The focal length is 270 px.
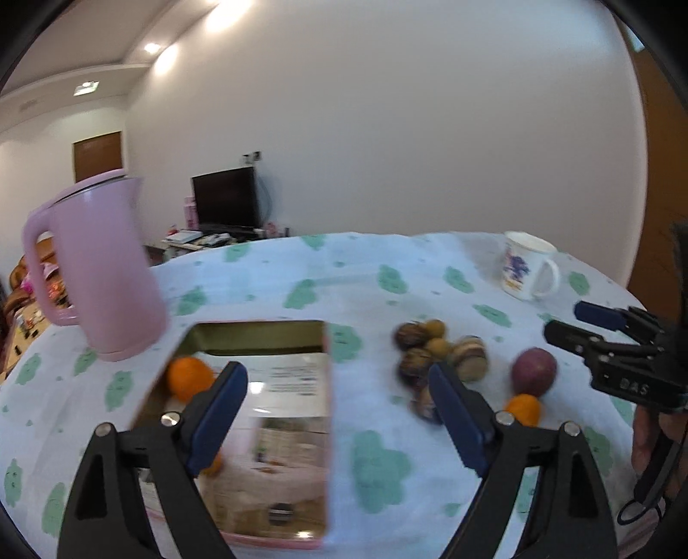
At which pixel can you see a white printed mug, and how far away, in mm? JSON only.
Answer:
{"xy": [527, 266], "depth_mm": 337}

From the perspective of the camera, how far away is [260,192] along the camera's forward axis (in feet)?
5.690

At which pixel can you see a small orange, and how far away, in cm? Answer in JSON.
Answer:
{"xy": [522, 409], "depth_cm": 15.6}

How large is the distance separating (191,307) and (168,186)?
2.787 meters

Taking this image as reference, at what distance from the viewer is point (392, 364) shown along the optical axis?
0.258 m

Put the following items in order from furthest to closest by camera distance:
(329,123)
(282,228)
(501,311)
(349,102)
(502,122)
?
(282,228), (329,123), (349,102), (502,122), (501,311)

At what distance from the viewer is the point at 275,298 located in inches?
15.01

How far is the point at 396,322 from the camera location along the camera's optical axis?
1.059ft

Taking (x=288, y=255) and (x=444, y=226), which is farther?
(x=444, y=226)

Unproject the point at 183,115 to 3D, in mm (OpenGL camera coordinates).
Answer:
(-1481, 1730, -1765)

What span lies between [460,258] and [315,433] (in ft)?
1.295

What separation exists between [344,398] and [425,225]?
1.271m

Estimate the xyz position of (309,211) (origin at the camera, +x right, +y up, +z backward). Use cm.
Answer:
(-17.7, 52.8, -161.5)

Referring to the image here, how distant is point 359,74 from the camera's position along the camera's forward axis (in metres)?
1.073

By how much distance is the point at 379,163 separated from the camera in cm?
128.2

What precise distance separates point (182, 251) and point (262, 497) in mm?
2206

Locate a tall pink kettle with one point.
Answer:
(99,270)

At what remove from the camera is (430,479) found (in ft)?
0.476

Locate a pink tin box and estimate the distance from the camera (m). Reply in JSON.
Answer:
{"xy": [275, 430], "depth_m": 0.189}

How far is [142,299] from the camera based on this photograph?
0.269 metres

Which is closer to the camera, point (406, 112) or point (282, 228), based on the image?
point (406, 112)

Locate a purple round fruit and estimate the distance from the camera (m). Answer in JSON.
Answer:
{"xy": [532, 372], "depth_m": 0.178}
